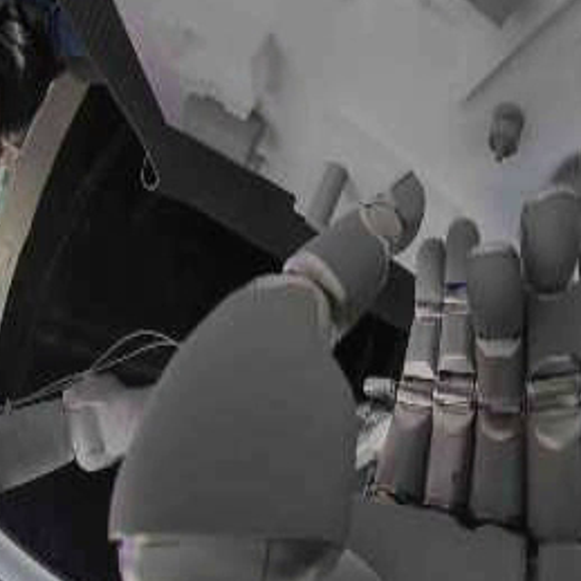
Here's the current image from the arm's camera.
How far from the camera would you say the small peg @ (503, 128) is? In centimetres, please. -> 9.8 cm.
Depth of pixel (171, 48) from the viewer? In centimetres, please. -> 16.2 cm.
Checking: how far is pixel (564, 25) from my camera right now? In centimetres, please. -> 5.7 cm.
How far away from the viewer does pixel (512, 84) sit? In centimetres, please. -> 8.9 cm.
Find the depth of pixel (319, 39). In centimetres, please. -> 13.1 cm.
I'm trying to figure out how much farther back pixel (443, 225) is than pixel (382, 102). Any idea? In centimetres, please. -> 5.7 cm.
